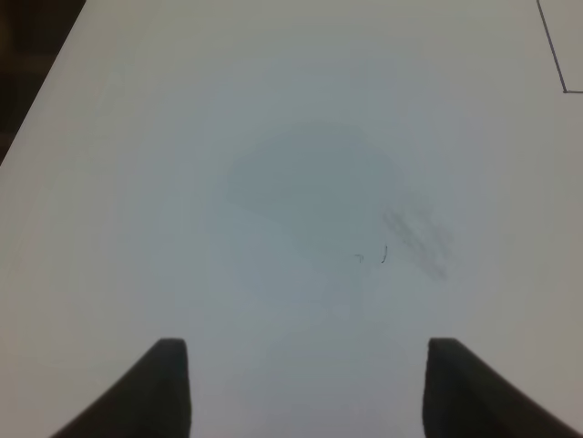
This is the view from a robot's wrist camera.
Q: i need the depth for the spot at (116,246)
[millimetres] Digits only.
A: 411
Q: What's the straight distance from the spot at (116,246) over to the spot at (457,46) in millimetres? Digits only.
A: 366
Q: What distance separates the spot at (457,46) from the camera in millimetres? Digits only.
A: 537
